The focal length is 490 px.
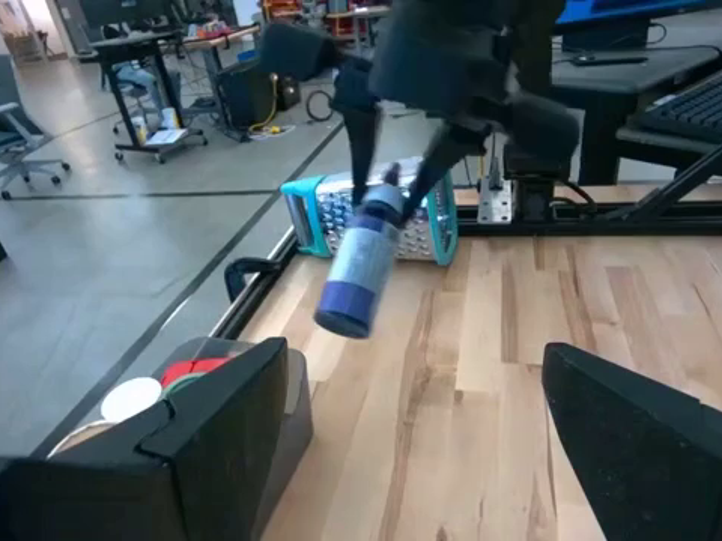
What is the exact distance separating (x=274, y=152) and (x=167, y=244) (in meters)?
1.472

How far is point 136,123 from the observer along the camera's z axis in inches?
175.01

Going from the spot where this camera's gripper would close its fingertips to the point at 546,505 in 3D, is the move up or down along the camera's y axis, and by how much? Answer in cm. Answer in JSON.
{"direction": "down", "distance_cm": 16.3}

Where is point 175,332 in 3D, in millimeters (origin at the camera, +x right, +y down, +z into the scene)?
(-799, 269, 2112)

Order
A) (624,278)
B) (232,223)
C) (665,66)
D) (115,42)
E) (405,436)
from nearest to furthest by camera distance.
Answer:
(405,436) < (624,278) < (665,66) < (232,223) < (115,42)

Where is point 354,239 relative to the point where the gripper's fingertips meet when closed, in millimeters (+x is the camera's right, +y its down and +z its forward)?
(-17, -39, 183)

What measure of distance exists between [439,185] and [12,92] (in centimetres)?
422.9

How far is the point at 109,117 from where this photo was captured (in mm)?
5278

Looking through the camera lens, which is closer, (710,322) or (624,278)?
(710,322)

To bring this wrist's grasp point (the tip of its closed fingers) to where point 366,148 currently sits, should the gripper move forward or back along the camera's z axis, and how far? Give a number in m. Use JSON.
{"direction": "forward", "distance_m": 0.185}

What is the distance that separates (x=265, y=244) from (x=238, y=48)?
10.241 ft

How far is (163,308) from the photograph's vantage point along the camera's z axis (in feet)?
7.508

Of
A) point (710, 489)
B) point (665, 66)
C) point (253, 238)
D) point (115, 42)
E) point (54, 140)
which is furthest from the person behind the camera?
point (54, 140)

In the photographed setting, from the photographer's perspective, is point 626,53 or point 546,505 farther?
point 626,53

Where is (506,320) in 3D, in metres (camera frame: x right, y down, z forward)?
(0.171, 0.059, 0.568)

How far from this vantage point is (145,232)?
3.039m

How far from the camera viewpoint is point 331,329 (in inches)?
11.15

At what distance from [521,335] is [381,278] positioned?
12.42 inches

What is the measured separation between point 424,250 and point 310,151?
344.0 cm

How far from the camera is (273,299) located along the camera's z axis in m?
0.674

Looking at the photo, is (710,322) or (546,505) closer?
(546,505)

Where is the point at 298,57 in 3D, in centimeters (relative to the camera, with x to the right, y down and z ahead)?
(-3.4, -11.7, 27.0)

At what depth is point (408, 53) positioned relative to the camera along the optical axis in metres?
0.224

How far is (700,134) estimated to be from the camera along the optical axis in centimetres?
76.9

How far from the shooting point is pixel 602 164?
0.940 m

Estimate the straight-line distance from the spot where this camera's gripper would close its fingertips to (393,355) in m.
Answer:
0.443

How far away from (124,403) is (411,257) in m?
0.418
